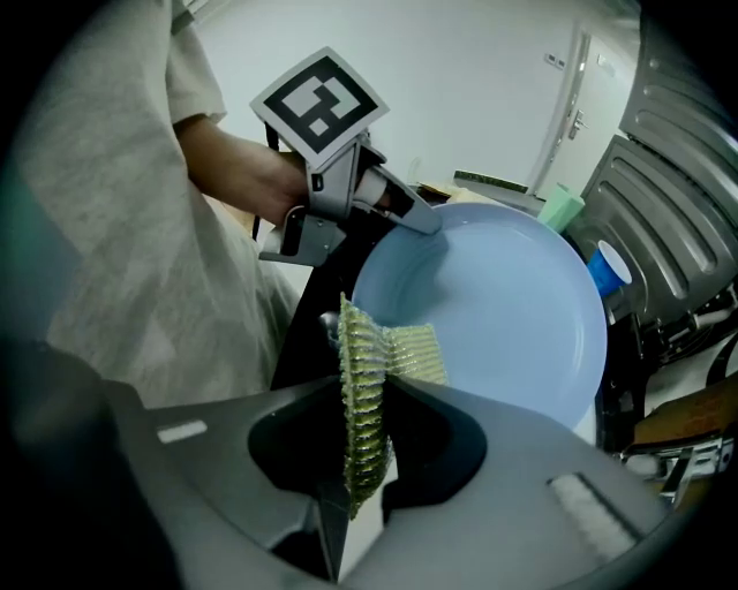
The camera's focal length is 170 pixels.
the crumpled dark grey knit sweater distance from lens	Not in frame.
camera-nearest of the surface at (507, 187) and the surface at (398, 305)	The surface at (398, 305).
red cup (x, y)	Not in this picture.
